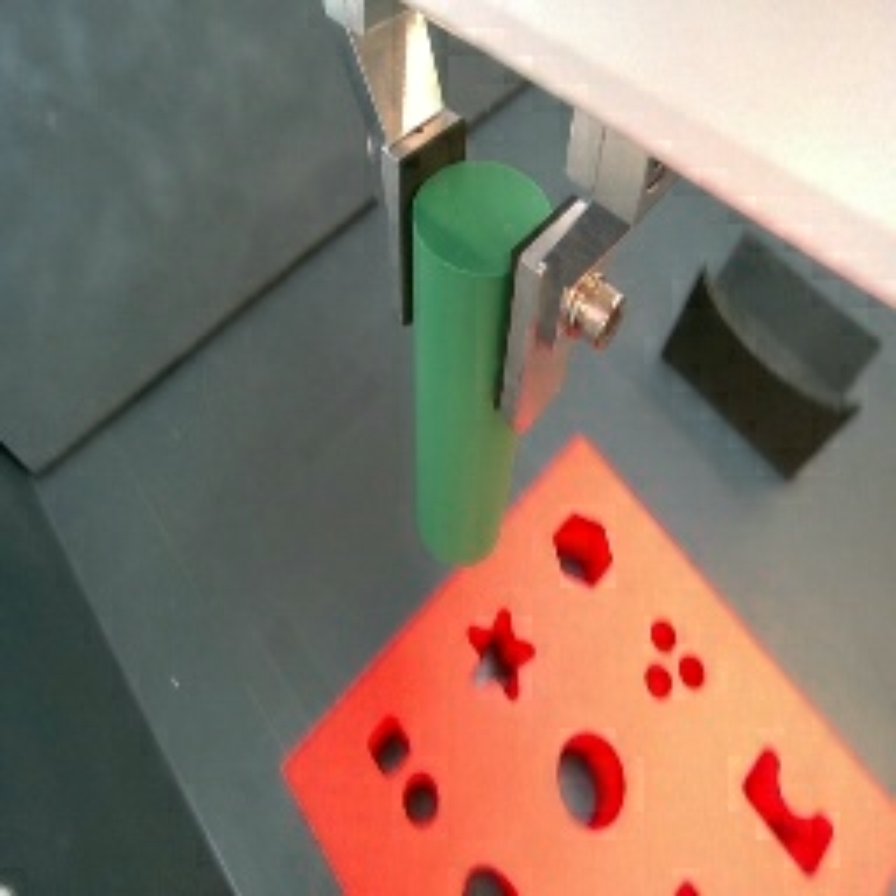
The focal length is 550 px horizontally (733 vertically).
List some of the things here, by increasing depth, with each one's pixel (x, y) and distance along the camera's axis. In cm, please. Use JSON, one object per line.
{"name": "red shape sorter board", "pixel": [575, 708], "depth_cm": 28.8}
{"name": "black curved block", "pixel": [768, 351], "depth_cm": 43.8}

